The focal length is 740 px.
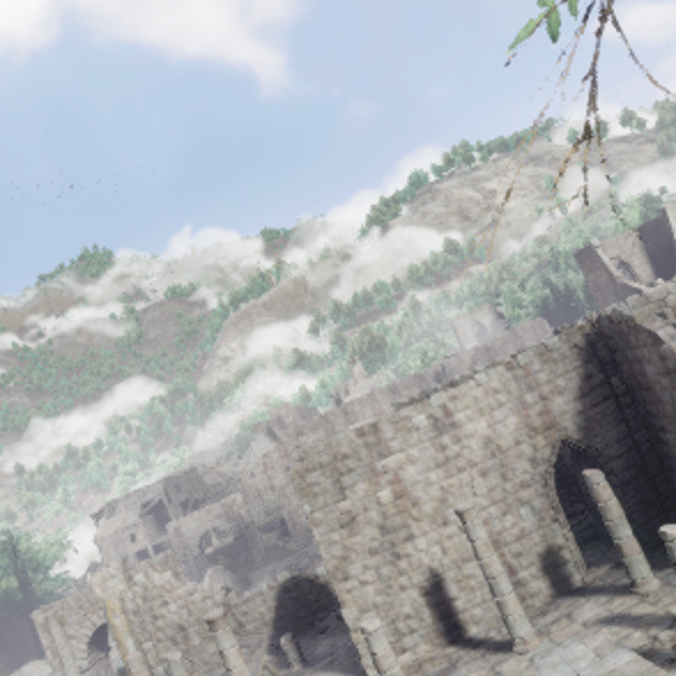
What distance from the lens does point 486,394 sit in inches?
880

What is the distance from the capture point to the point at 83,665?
129 feet

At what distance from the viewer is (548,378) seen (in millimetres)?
22428

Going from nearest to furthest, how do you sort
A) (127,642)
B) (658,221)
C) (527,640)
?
1. (527,640)
2. (127,642)
3. (658,221)

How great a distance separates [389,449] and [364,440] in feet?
2.66

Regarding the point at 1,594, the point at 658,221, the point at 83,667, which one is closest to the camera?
the point at 83,667

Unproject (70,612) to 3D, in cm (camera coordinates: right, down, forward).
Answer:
(-1434, 1482, 3968)

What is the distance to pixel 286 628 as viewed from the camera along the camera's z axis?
98.1ft

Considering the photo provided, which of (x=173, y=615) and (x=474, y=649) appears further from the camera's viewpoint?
(x=173, y=615)

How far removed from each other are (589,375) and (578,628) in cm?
753

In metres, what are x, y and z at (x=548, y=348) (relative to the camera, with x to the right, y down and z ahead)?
(6.47, 0.37, 22.44)

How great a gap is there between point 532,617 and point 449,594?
2411mm

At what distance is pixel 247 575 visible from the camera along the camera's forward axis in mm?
66960

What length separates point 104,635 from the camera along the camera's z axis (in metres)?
41.8

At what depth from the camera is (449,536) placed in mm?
21741

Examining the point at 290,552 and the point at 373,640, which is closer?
the point at 373,640

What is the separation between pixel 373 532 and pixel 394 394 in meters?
49.6

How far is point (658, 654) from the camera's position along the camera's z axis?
15.3 metres

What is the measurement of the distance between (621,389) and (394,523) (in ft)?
26.1

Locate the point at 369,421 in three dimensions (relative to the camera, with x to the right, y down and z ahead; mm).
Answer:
(968, 2623, 22541)

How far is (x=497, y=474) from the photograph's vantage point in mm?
22050

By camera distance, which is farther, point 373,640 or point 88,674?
point 88,674

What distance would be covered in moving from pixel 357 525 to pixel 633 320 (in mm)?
9609
